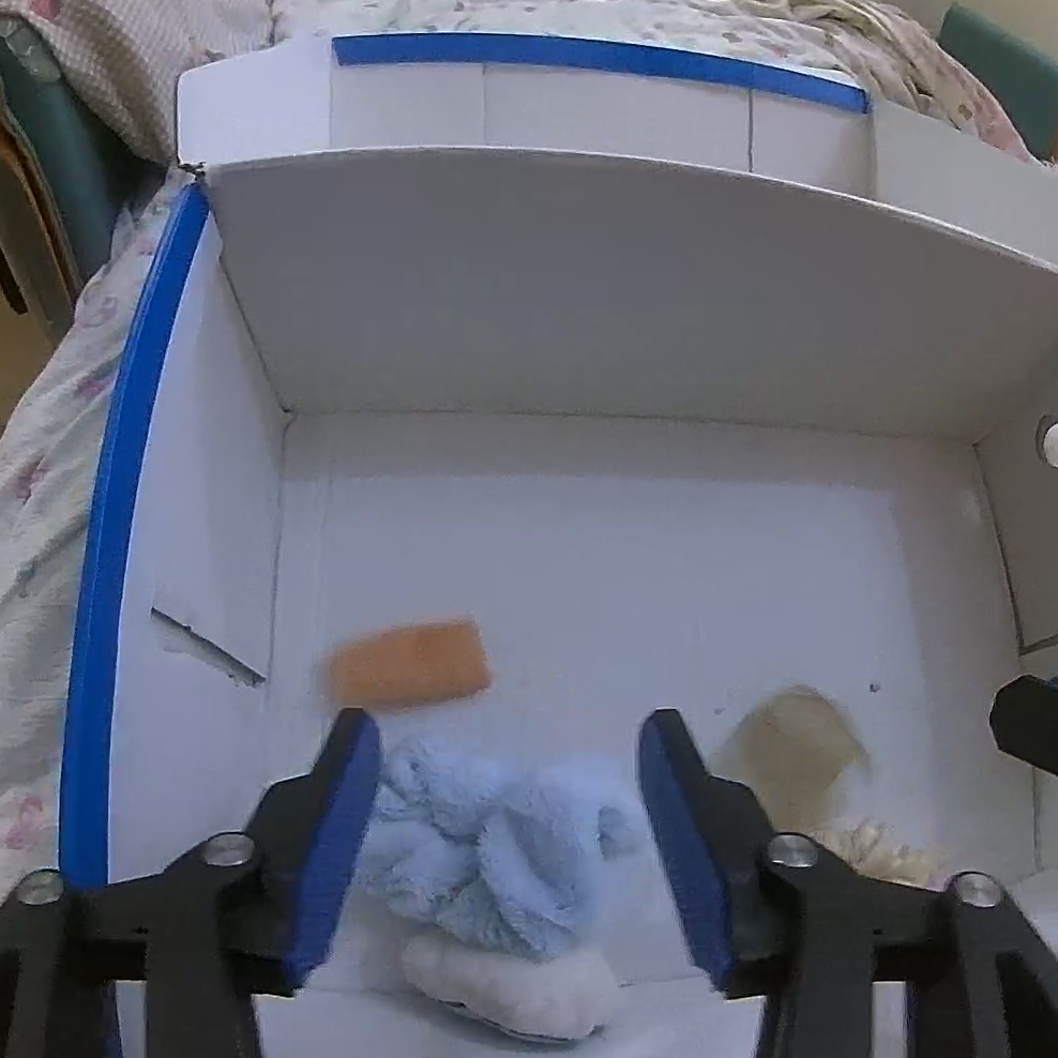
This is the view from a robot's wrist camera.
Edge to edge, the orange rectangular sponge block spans 29 mm.
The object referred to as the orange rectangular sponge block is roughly 56 mm long.
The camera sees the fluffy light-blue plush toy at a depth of 162 mm.
